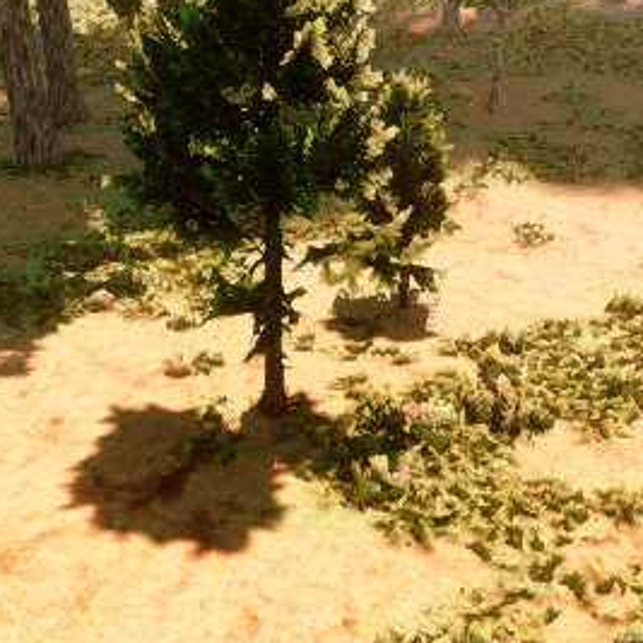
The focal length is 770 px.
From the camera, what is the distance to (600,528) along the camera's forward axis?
7.34 m

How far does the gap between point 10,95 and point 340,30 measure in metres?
17.6

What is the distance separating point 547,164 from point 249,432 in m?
14.6

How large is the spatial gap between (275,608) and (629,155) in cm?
1962

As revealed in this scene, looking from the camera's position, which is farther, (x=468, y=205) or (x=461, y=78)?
(x=461, y=78)

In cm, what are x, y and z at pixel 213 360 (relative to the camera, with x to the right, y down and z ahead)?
(-150, 61, 1107)

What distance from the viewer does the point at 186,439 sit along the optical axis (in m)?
8.92

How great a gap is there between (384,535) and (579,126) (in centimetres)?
1952

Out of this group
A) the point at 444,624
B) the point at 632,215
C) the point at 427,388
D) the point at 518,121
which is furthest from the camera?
the point at 518,121

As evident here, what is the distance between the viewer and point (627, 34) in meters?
30.5

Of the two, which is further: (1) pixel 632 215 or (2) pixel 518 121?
(2) pixel 518 121

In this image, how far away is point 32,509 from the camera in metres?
7.21

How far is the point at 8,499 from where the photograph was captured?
743cm

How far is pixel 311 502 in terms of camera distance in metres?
7.73

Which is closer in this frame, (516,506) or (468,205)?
(516,506)

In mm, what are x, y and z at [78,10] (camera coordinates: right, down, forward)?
(-10137, -12798, 35817)

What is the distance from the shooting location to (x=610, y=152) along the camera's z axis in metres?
22.3

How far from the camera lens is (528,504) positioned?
7.56m

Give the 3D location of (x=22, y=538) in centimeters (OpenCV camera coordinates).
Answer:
(-258, 192, 669)

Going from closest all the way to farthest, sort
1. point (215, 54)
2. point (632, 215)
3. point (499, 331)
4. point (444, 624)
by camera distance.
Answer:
point (444, 624) → point (215, 54) → point (499, 331) → point (632, 215)

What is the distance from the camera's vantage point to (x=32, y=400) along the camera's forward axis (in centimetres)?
999

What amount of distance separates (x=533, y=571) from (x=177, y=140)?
5657 millimetres

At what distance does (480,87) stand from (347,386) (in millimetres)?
18083
